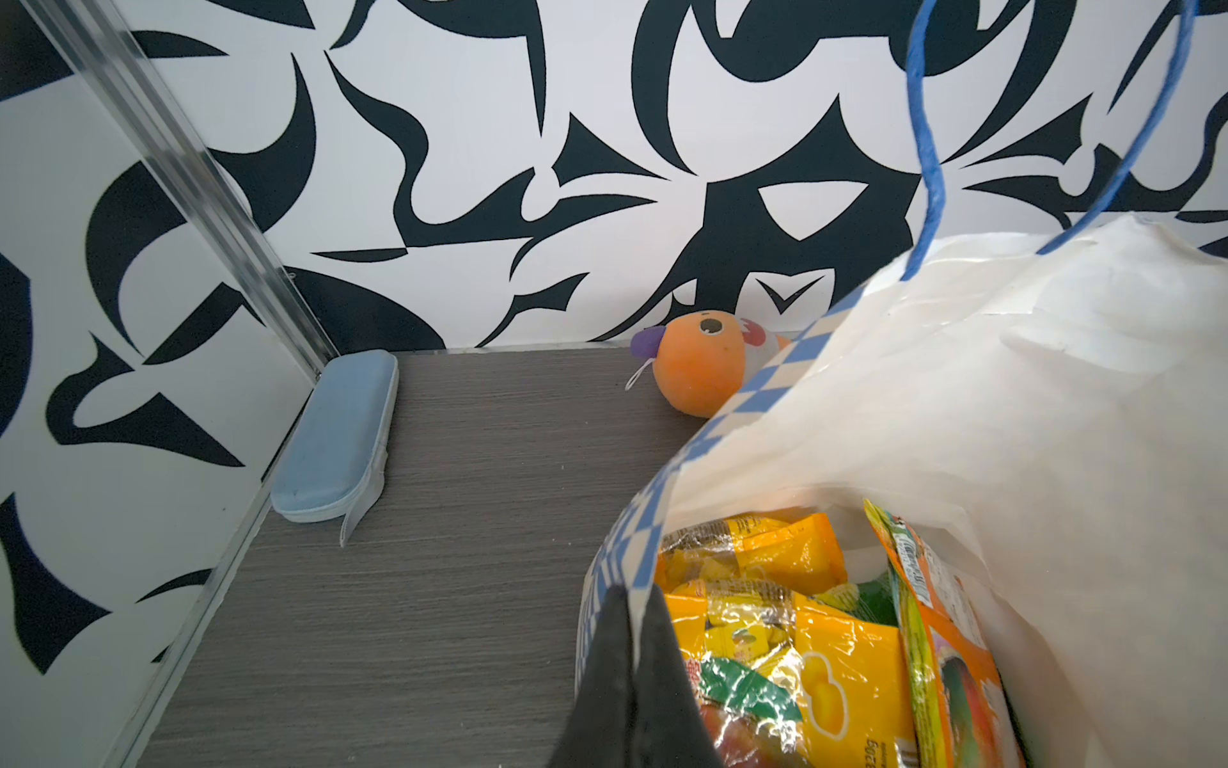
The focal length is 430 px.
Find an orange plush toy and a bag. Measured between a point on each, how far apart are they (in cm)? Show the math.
Orange plush toy: pixel (705, 353), depth ≈ 39.2 cm
Bag: pixel (1004, 395), depth ≈ 20.4 cm
Difference in the image plane ≈ 11.0 cm
Depth difference = 39.2 − 20.4 = 18.8 cm
Total distance = √(difference in the image plane² + depth difference²) = √(11.0² + 18.8²) = 21.8 cm
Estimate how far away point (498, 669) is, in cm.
31.3
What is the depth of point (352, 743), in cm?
28.8
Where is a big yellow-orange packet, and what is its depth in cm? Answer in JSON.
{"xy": [966, 734], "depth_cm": 19.5}
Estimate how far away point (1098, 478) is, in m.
0.196
